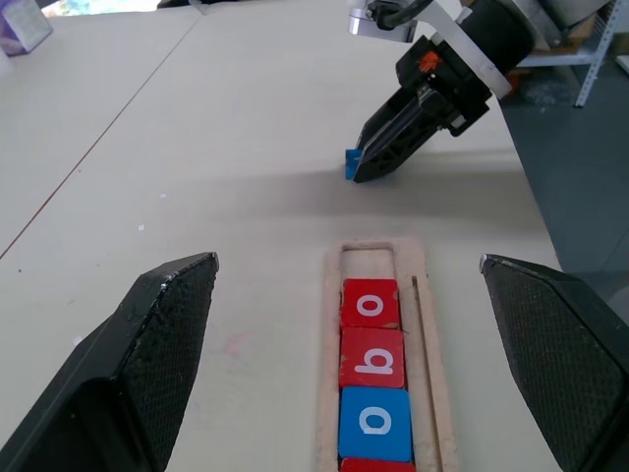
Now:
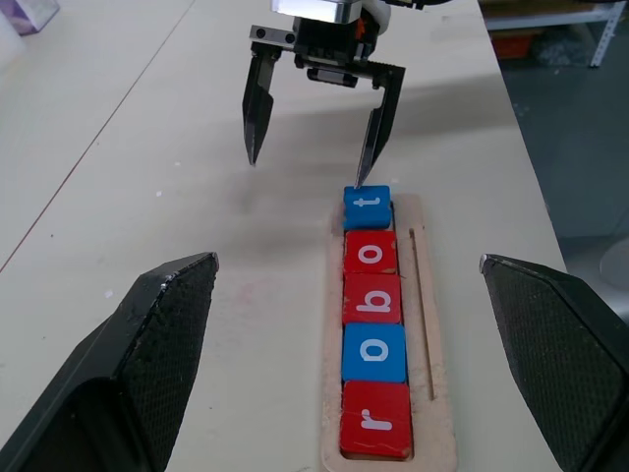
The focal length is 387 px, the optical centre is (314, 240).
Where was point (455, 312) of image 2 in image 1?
[464, 375]
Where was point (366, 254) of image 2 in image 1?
[365, 305]
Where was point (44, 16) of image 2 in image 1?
[36, 38]
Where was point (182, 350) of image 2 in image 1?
on the gripper
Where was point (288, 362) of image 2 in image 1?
[277, 432]
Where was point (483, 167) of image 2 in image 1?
[488, 211]
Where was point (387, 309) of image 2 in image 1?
[389, 370]
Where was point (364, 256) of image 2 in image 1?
[363, 307]
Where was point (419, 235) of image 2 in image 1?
[422, 284]
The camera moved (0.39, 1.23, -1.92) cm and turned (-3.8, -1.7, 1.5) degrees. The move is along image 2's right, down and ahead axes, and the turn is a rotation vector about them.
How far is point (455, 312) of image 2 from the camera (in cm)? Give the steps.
In image 1: (464, 375)
Lens distortion: small
Corrected for the turn = (464, 375) rotated by (3.8, 1.7, -1.5) degrees = (477, 344)
Shift in y = 344 - 312 = 32 px
Pixels from centre = 344 - 240 = 104 px
Depth = (focal length * move down - pixels from centre * move ahead) / shift = (387 * 1.23 - 104 * (-1.92)) / 32 = (476.01 - (-199.68)) / 32 = 675.69 / 32 = 21.1 cm
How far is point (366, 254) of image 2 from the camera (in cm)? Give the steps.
In image 1: (365, 305)
Lens distortion: small
Corrected for the turn = (365, 305) rotated by (3.8, 1.7, -1.5) degrees = (378, 278)
Shift in y = 278 - 254 = 24 px
Pixels from centre = 278 - 240 = 38 px
Depth = (focal length * move down - pixels from centre * move ahead) / shift = (387 * 1.23 - 38 * (-1.92)) / 24 = (476.01 - (-72.96)) / 24 = 548.97 / 24 = 22.9 cm
